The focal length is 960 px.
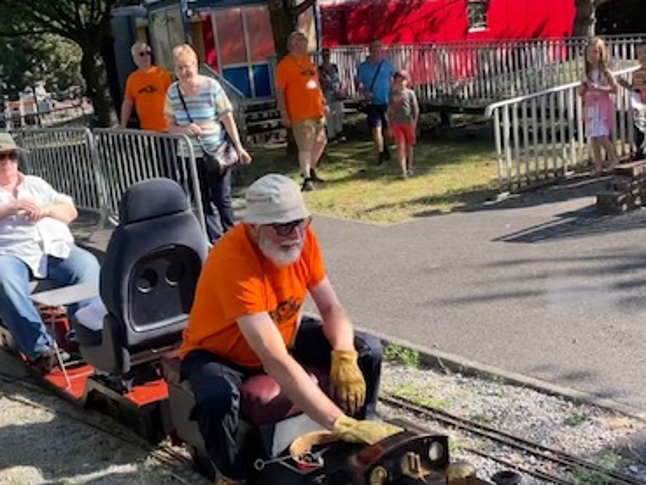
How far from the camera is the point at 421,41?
82.9 ft

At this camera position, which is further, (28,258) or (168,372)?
(28,258)

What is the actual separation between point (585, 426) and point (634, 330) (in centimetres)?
145

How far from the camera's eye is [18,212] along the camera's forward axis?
632 cm

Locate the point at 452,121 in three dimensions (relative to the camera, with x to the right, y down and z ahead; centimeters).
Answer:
(257, -240, 1953)

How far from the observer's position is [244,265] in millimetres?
4017

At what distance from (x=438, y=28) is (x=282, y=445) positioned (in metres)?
22.8

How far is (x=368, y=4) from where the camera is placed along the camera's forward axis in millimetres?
23984

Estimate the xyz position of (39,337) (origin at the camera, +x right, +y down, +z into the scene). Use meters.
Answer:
(-1.86, 0.62, 6.21)

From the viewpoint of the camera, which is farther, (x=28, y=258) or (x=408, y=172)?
(x=408, y=172)

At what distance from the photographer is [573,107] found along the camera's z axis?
38.4 feet

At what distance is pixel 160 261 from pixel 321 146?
896cm

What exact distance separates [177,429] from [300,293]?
1.08 metres

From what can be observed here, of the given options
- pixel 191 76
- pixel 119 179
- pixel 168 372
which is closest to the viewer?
pixel 168 372

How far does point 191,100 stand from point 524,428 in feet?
16.1

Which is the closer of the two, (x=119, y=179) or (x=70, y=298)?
(x=70, y=298)

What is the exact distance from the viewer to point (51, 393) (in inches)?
255

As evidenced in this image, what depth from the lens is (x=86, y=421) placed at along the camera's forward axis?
5.92 m

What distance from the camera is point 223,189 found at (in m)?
9.27

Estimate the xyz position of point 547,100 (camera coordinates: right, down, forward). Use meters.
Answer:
(2.67, -1.69, 11.81)

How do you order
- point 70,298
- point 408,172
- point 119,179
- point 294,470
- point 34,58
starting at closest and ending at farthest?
point 294,470, point 70,298, point 119,179, point 408,172, point 34,58

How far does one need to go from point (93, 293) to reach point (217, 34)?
583 inches

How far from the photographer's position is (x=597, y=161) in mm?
11609
